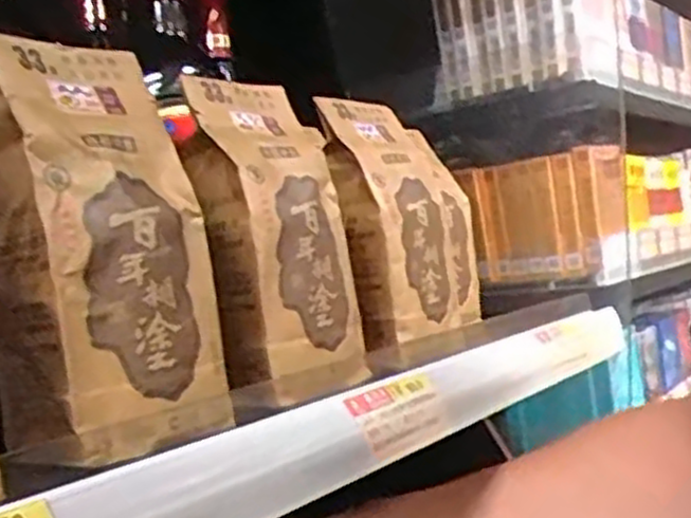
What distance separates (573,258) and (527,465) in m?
0.235

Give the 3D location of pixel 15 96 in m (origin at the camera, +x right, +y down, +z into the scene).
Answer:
(-0.111, -0.055, 0.278)

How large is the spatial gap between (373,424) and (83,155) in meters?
0.156

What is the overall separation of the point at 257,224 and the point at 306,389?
78mm

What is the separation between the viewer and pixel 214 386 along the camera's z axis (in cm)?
31.2

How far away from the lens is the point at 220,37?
1.857ft

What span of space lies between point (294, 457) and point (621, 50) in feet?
1.666

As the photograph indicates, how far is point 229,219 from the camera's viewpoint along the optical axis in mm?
364

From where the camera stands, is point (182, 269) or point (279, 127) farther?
point (279, 127)

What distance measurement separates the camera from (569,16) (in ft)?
2.040

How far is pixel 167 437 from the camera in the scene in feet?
0.969

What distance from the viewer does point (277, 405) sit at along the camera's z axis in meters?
0.361

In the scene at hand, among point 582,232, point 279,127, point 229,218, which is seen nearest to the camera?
point 229,218

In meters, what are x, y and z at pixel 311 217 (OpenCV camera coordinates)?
(-0.016, -0.019, 0.383)

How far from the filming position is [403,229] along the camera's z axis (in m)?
0.451

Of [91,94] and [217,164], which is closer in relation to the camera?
[91,94]

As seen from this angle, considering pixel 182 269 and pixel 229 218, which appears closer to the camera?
pixel 182 269

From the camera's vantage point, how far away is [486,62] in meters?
0.659

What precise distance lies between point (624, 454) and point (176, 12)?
32.4 cm

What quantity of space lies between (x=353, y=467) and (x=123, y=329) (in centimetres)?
10.6

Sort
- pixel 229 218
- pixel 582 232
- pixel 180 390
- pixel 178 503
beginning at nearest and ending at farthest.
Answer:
pixel 178 503, pixel 180 390, pixel 229 218, pixel 582 232

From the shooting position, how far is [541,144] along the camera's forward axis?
0.641m

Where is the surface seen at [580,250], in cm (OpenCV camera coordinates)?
(17.5, -0.7, 63.6)
